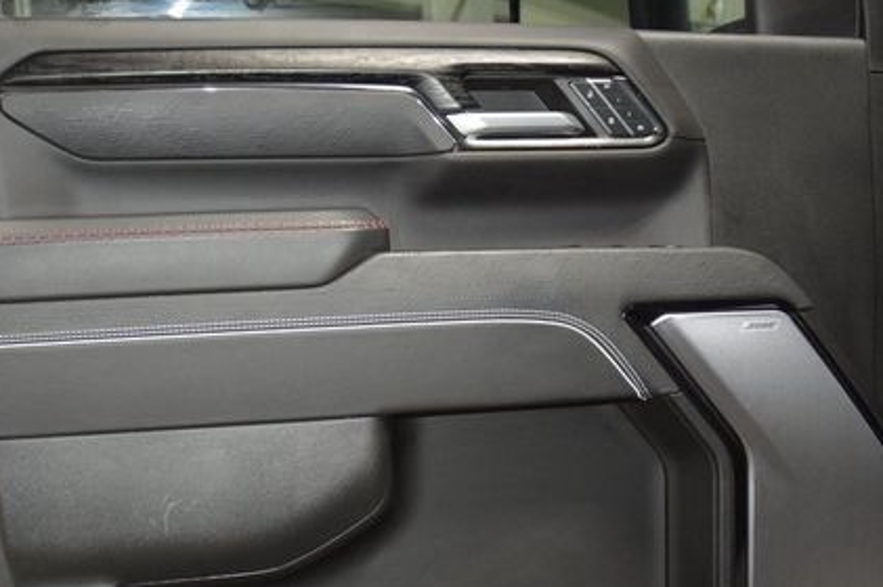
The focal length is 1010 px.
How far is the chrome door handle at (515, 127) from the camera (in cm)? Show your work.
Endpoints: (451, 125), (583, 125)
True size ≈ 13.5 cm
Size in the image = 583 - 451 = 132 px
Distance from the camera = focal length × true size / size in the image = 1010 × 13.5 / 132 = 103.3 cm
